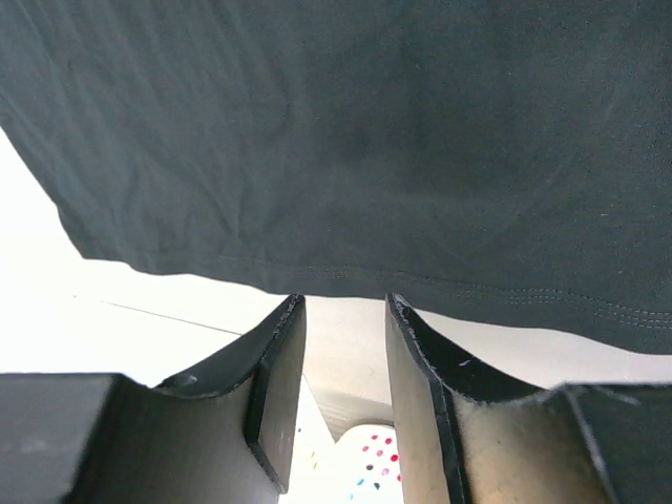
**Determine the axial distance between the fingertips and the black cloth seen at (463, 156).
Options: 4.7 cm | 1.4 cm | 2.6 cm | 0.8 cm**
4.7 cm

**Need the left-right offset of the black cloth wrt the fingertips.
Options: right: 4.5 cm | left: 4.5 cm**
right: 4.5 cm

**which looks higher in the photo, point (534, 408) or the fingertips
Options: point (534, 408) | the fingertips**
the fingertips

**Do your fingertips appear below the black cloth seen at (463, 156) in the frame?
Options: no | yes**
yes

